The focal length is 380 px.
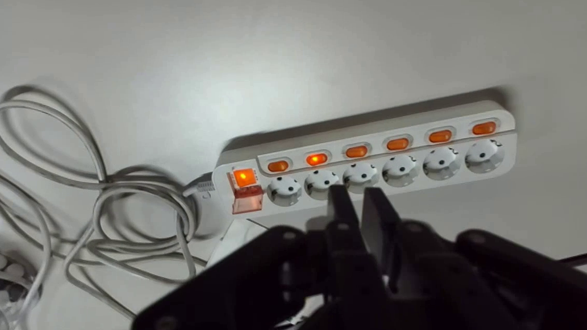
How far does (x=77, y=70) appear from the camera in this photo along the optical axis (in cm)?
39.7

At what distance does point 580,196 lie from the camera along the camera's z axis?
0.458m

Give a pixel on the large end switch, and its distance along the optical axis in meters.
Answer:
[243, 177], 0.415 meters

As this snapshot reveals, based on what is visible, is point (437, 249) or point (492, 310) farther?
point (437, 249)

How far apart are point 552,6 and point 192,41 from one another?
0.340 metres

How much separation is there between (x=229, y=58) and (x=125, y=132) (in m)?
0.150

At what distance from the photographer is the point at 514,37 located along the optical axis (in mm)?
371

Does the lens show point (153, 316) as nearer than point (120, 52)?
Yes

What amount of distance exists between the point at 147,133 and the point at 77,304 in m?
0.327

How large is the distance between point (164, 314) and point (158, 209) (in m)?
0.421

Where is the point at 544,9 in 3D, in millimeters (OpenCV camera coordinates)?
(232, -144, 358)

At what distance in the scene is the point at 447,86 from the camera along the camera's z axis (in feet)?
1.301

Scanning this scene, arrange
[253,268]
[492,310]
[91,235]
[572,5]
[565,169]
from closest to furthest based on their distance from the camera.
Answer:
[492,310]
[253,268]
[572,5]
[565,169]
[91,235]

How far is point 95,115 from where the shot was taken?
421mm

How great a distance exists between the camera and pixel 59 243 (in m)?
0.511

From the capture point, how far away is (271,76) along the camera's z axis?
39.4 cm

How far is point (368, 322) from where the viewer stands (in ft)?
0.248

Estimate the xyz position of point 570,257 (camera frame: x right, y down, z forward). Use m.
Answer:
(0.361, 0.121, 0.502)
